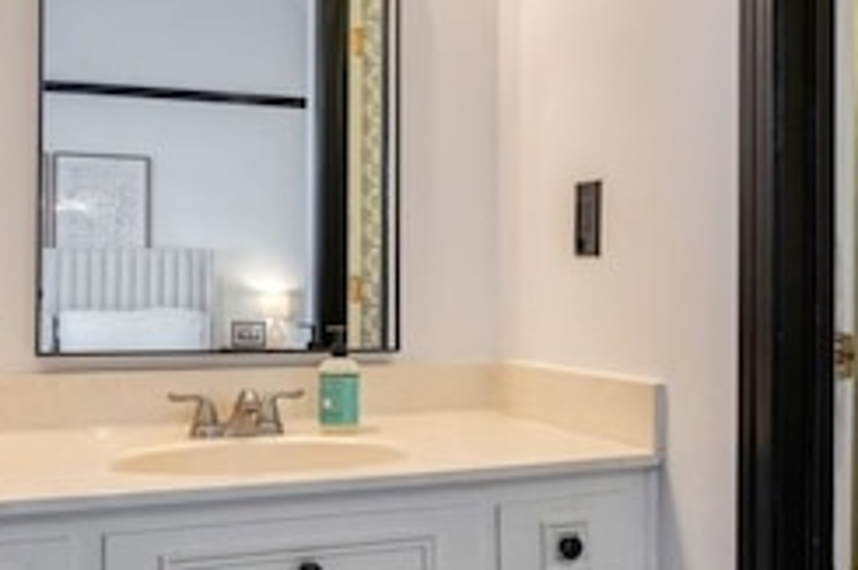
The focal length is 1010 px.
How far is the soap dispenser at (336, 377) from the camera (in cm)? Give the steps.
Opposite edges: (339, 324), (338, 430)
Physical size ≈ 19.6 cm
Size in the image = √((339 - 338)² + (430 - 324)²) = 106 px
Depth = focal length · physical size / size in the image = 1010 · 19.6 / 106 = 186.8 cm
